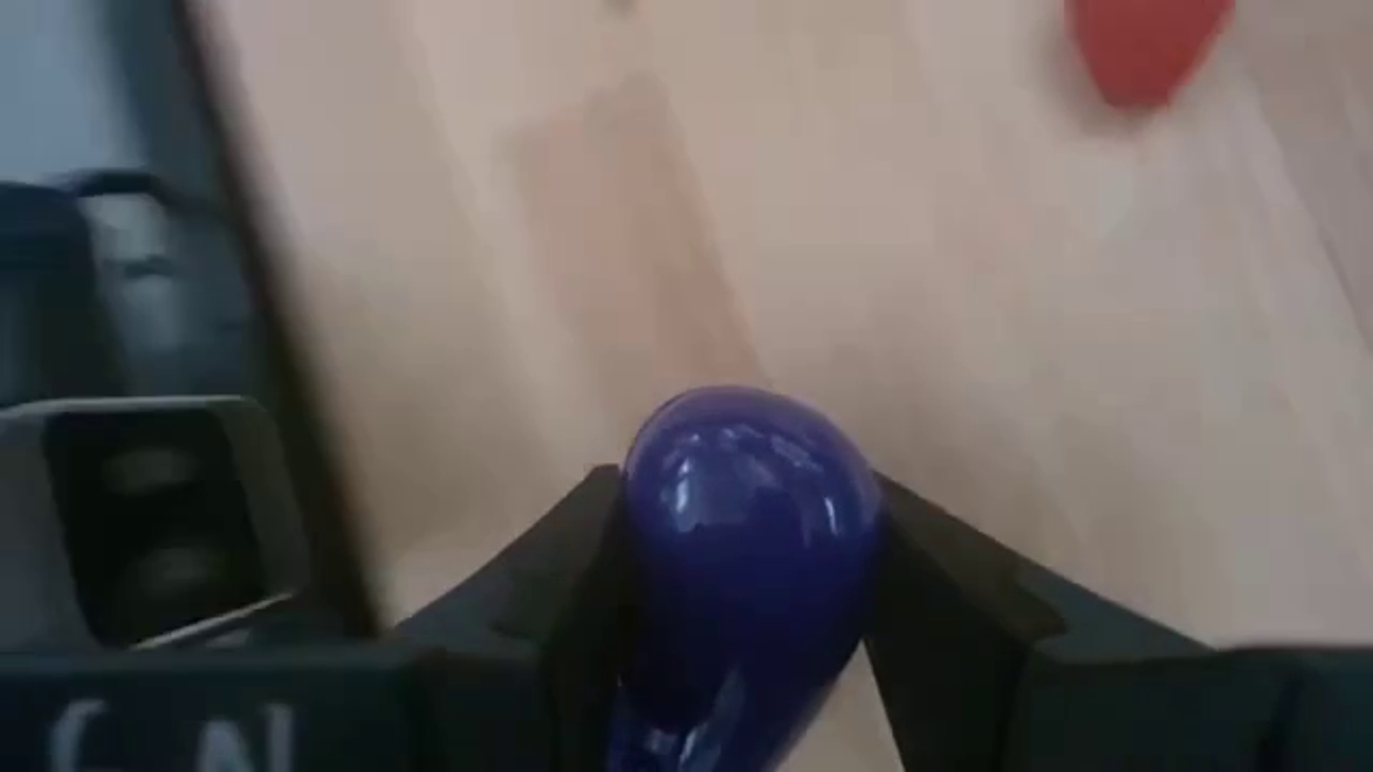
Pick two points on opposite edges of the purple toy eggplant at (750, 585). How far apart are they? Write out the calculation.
Real span ≈ 2.8 cm
Edges: (635, 575), (872, 596)
Span in the image = √((872 - 635)² + (596 - 575)²) = 238 px
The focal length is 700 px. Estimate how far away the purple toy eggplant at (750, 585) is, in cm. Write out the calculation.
Distance = focal length × real span / span in the image = 700 × 2.8 / 238 = 8.2 cm
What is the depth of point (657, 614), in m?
0.080
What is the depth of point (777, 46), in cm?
13.7
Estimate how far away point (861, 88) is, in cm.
13.3
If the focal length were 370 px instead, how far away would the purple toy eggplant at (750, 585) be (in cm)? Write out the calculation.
Distance = focal length × real span / span in the image = 370 × 2.8 / 238 = 4.4 cm
